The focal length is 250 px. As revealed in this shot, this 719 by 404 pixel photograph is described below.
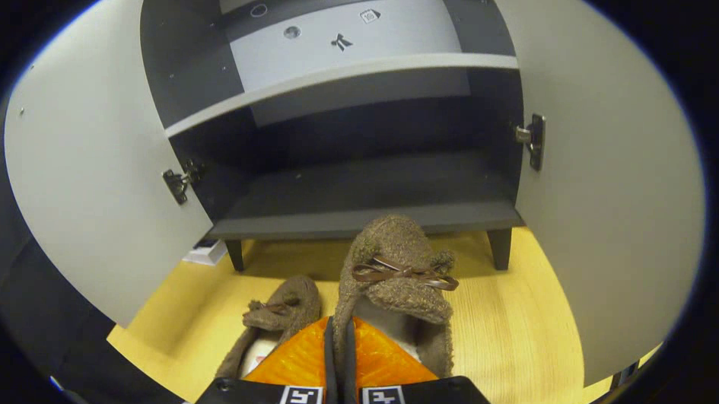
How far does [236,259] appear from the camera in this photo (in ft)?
1.280

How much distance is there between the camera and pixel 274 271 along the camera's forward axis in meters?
0.389

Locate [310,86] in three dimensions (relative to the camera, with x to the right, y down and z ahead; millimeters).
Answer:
(-47, -133, 215)

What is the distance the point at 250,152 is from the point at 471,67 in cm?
47.2

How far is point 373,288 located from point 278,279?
29.4 centimetres

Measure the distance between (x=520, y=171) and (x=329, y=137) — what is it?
409 millimetres

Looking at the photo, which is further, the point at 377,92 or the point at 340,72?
the point at 377,92

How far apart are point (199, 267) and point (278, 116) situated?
1.403ft

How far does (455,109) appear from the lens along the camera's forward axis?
45.8 centimetres

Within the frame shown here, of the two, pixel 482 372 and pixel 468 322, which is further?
pixel 468 322

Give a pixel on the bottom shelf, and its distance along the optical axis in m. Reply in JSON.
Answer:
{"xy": [369, 202], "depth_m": 0.334}

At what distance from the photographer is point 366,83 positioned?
453mm

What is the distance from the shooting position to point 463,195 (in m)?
0.304

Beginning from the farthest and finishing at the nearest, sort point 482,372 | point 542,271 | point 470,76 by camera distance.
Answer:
1. point 470,76
2. point 542,271
3. point 482,372

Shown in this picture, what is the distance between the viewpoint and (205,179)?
34.6 cm

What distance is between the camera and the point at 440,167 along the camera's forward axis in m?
0.397

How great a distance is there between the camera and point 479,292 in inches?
11.27

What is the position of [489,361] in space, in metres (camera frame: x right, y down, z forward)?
(0.156, 0.201, 0.191)
